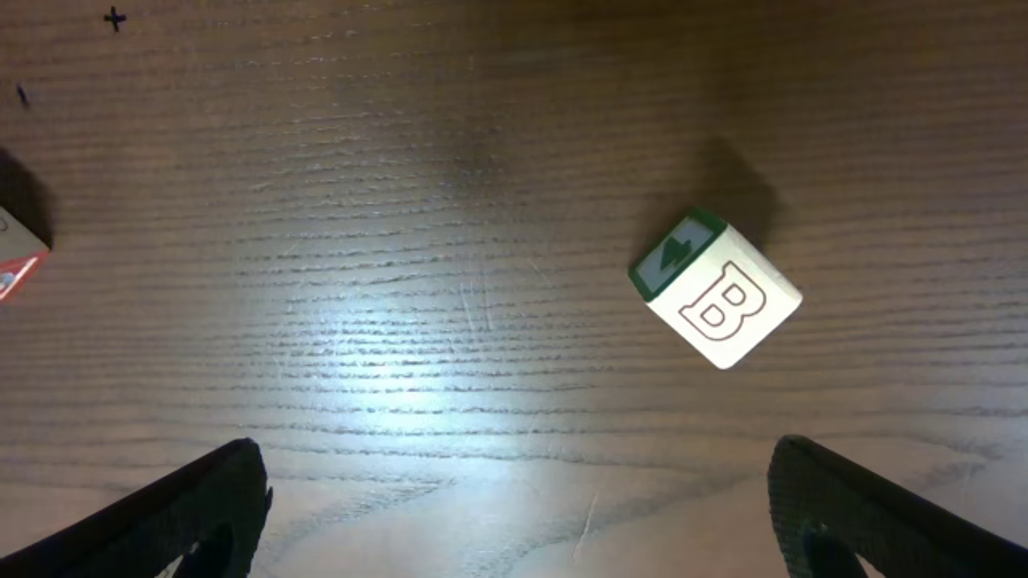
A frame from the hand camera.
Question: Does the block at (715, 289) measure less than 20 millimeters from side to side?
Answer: No

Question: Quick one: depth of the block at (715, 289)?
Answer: Roughly 136 millimeters

